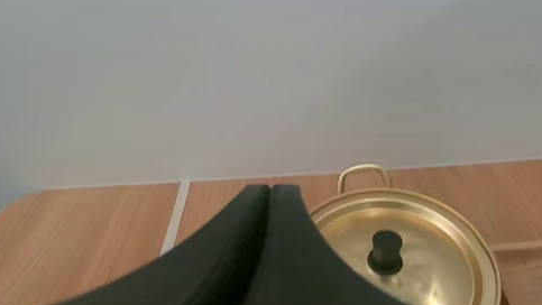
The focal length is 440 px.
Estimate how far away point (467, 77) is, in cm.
49.4
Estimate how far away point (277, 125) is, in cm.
51.5
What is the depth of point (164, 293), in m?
0.061
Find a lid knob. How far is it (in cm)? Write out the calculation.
Pixel: (384, 258)
Opposite edges: (385, 230), (385, 274)
Apparent size = 274 − 230 = 44 px
Actual size ≈ 3.3 cm
Distance from the camera = focal length × actual size / apparent size = 440 × 3.3 / 44 = 33.0 cm
